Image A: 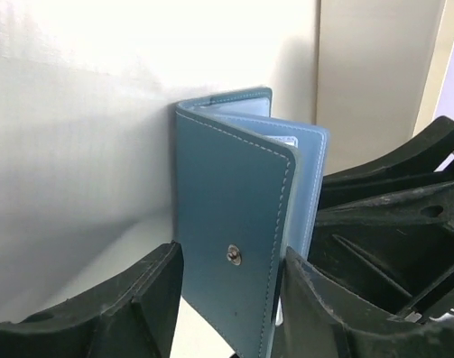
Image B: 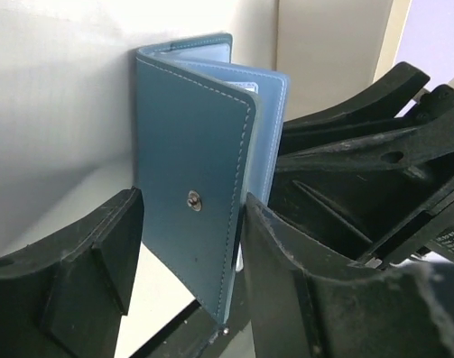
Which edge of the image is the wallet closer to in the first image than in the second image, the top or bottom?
bottom
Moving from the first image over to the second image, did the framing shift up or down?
down
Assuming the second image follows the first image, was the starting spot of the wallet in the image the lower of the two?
yes
